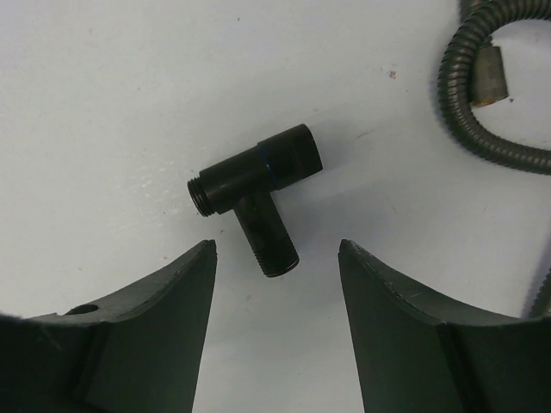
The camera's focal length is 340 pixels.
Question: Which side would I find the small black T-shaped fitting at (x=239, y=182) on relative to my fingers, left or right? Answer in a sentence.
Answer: Horizontally, the small black T-shaped fitting at (x=239, y=182) is offset from the gripper to the left.

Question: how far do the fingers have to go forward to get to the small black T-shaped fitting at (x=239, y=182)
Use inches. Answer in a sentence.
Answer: The approach-axis offset between the TCP and the small black T-shaped fitting at (x=239, y=182) is 1.1in.

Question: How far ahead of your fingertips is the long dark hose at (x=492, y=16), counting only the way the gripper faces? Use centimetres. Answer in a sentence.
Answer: In the pointing direction, the distance still to close between the jaws and the long dark hose at (x=492, y=16) is 9.3cm.

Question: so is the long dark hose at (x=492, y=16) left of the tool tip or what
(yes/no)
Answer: No.

